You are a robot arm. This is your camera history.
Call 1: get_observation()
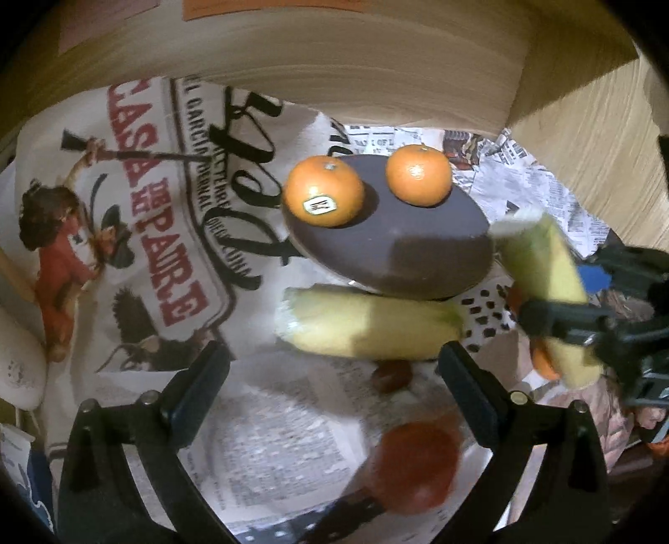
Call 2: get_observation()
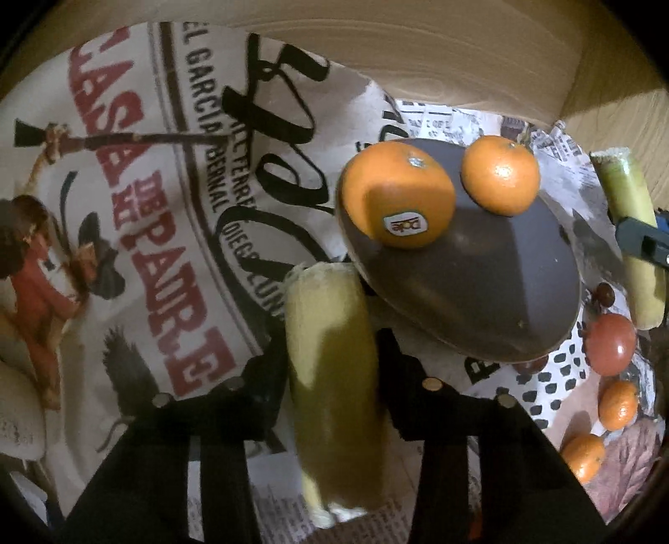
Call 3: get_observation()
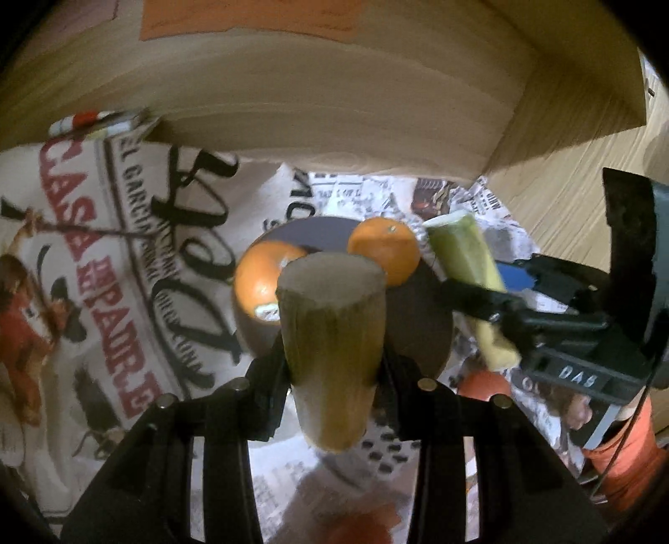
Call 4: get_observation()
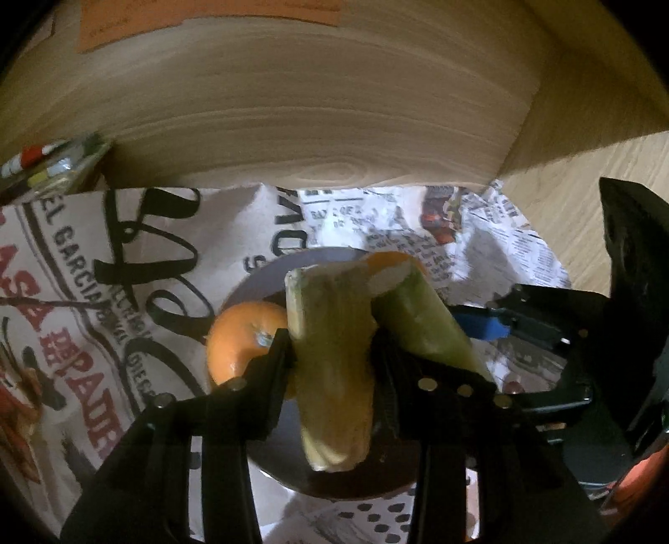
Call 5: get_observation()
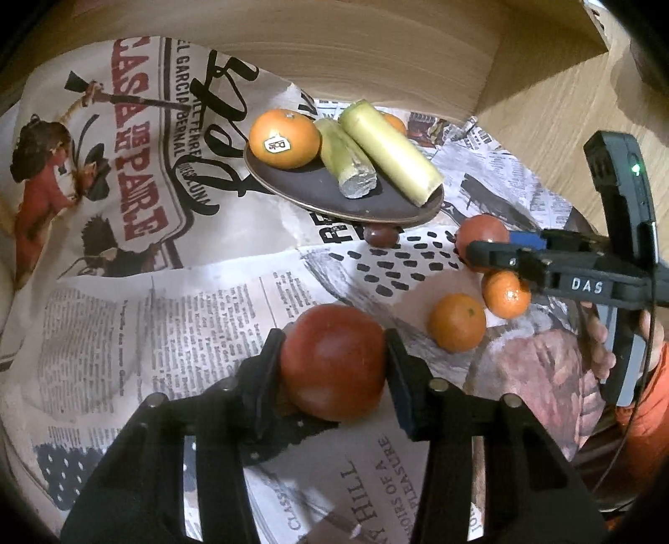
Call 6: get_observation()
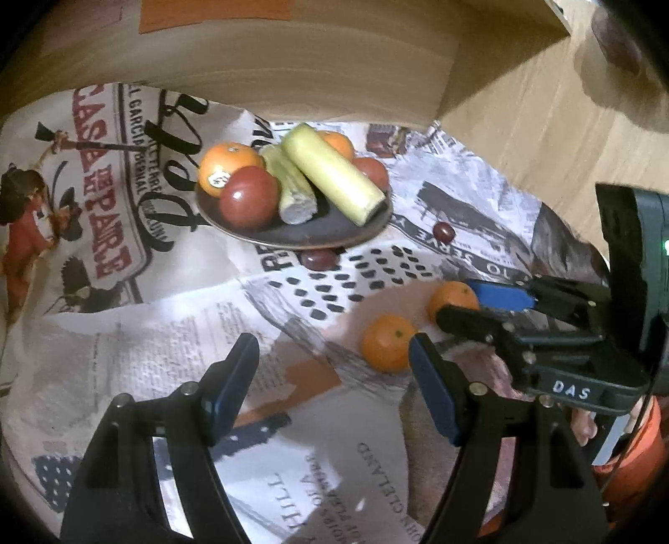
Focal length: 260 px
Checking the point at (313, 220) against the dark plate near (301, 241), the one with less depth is the dark plate near (301, 241).
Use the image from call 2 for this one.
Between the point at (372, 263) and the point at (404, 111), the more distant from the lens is the point at (404, 111).
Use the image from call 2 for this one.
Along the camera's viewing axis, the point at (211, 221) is 15.7 cm out.
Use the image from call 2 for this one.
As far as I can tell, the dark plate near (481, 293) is 13.4 cm from the camera.
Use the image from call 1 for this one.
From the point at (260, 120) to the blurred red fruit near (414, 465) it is 27.4 cm.
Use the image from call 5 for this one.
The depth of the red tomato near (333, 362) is 8.7 cm.
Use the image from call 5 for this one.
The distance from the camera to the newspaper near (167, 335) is 11.2 cm.
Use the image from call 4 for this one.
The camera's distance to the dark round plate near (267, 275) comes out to 19.5 cm.
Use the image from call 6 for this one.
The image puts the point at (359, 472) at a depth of 9.8 cm.
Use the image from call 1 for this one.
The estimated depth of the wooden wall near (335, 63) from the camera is 24.1 cm.
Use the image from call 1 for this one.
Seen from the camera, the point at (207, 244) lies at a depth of 19.7 cm.
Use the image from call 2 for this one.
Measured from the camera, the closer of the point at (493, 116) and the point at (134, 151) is the point at (134, 151).
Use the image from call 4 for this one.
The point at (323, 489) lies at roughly 10.7 cm from the camera.
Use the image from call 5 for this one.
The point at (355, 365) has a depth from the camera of 8.7 cm.
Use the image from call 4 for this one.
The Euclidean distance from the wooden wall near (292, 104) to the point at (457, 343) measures 21.2 cm.
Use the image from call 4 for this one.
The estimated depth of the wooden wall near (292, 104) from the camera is 18.2 cm.
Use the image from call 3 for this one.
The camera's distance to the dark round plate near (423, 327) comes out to 21.9 cm.
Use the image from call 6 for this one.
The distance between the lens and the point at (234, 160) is 19.7 cm.
